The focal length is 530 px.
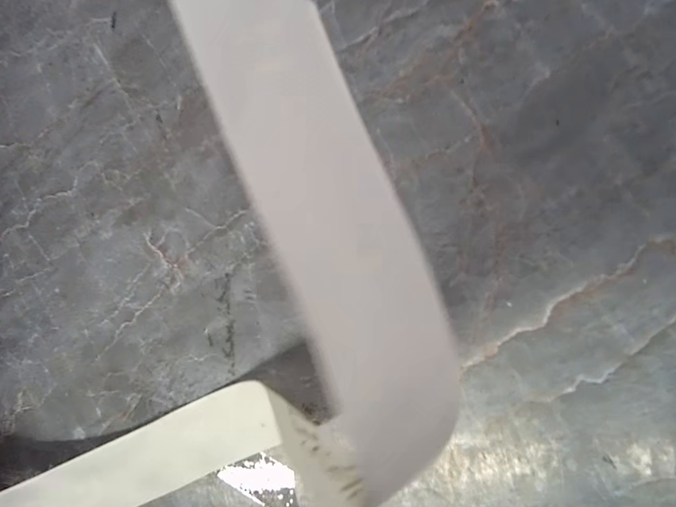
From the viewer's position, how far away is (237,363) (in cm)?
19.3

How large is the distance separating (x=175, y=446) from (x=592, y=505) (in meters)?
0.15

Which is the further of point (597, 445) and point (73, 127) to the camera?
point (73, 127)

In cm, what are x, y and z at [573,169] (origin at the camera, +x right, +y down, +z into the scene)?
(6.6, -2.2, 15.0)

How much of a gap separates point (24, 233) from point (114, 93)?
6.9cm

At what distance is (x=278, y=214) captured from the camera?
180 millimetres

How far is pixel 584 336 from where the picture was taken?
0.15 m

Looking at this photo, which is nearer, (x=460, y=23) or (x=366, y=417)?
(x=460, y=23)

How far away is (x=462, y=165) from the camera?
15.9cm

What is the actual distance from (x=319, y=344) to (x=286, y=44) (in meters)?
0.09

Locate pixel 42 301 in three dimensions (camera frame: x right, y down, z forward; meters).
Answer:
(-0.120, 0.018, 0.218)

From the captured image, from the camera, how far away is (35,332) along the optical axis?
0.726ft

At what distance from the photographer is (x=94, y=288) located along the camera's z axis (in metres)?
0.21

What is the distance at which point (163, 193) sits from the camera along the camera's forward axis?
0.19m

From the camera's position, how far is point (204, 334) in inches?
7.71

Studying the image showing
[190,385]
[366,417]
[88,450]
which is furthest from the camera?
[88,450]

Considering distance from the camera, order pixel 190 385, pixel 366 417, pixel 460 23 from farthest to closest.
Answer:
pixel 190 385
pixel 366 417
pixel 460 23

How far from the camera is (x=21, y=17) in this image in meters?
0.20

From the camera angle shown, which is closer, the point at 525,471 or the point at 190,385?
the point at 525,471

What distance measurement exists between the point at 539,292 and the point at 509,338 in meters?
0.02

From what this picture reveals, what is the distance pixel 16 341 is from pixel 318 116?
0.523 feet

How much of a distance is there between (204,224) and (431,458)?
4.22 inches

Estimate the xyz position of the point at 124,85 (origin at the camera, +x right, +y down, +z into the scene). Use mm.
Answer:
(-76, -56, 191)
